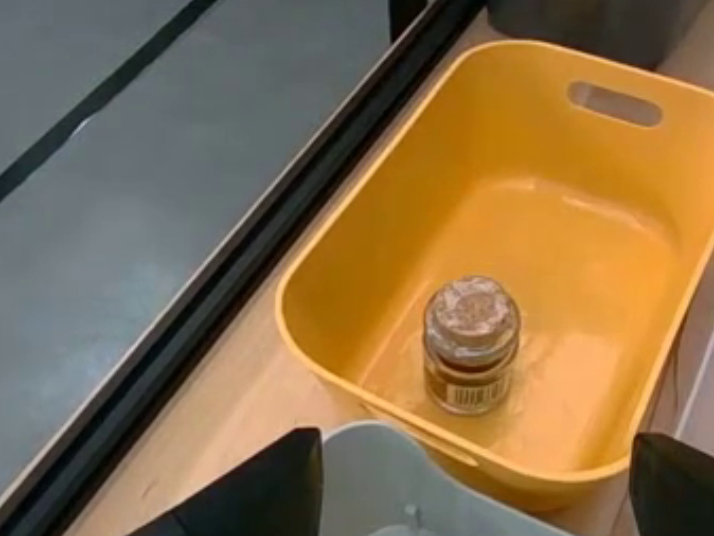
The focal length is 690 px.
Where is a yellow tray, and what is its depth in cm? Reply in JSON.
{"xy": [564, 200], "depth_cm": 37.7}
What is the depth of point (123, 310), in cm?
144.8
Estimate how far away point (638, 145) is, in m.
0.34
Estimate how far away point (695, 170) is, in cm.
32.5
